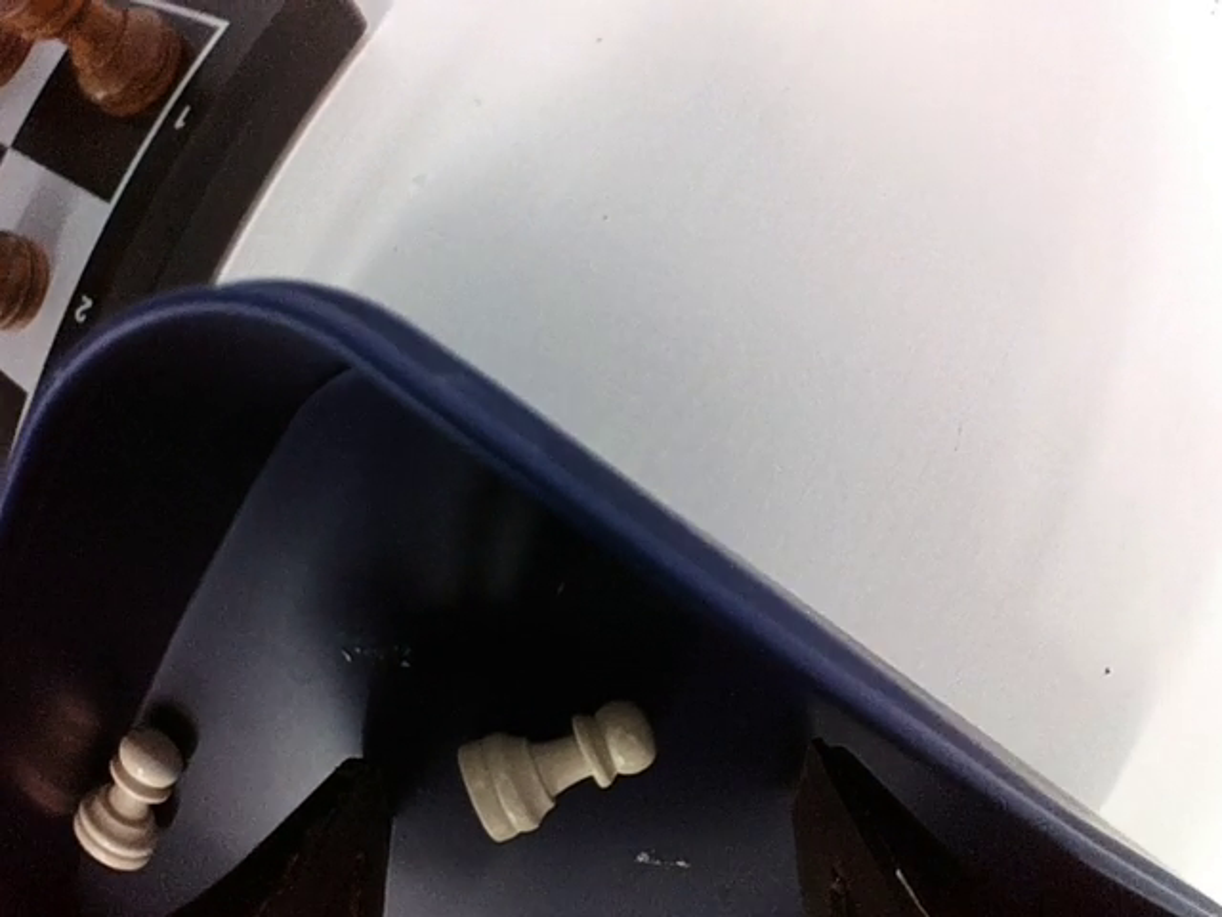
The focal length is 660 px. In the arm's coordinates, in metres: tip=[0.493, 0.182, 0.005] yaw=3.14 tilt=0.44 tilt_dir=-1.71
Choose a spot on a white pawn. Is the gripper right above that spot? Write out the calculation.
White pawn: pixel (516, 778)
Where the gripper would land: (592, 787)
Error right in the image: about -0.012 m
Error up in the image: about 0.003 m
Image right, in the arm's axes = (cos(yaw), sin(yaw)) = (cos(3.14), sin(3.14)) = (-1.000, 0.002)
Image up, in the arm's axes = (-sin(yaw), cos(yaw)) = (-0.002, -1.000)
Move = error right * image right + error up * image up = -0.012 * (-1.000, 0.002) + 0.003 * (-0.002, -1.000) = (0.012, -0.003) m
New position = tip + move = (0.493, 0.182) + (0.012, -0.003) = (0.505, 0.179) m
Length of the move = sqrt(0.012^2 + (-0.003)^2) = 0.012 m
Lined up (within 0.02 m)? 0.012 < 0.02, so yes
